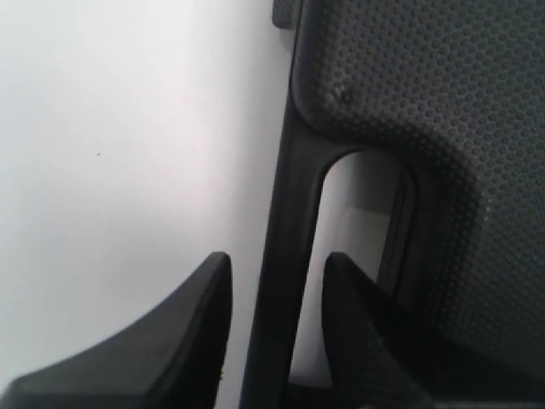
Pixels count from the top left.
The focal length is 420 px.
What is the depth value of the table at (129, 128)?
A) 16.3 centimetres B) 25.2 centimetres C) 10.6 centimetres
A
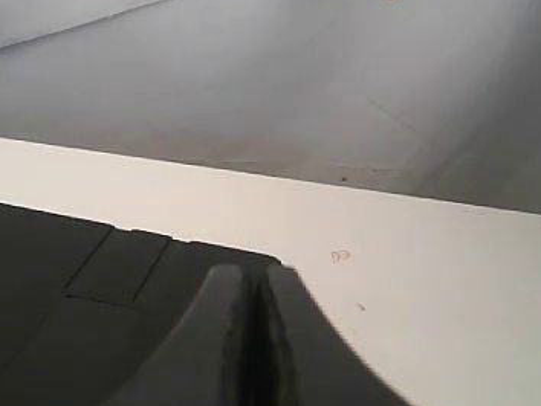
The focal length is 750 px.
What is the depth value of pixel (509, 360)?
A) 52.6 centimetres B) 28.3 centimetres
A
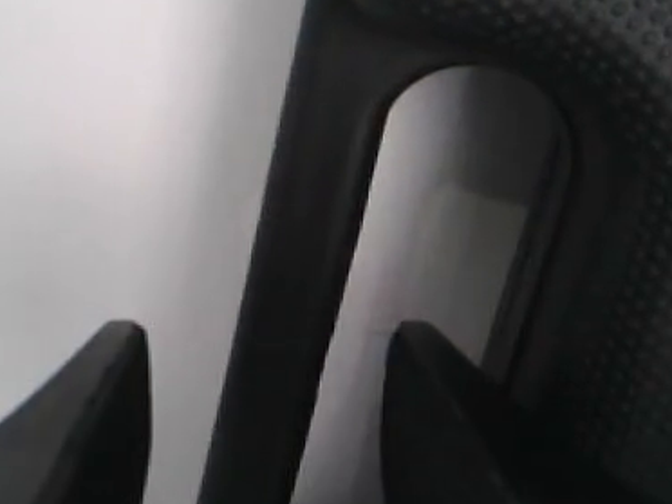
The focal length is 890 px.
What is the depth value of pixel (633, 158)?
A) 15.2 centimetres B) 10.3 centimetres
B
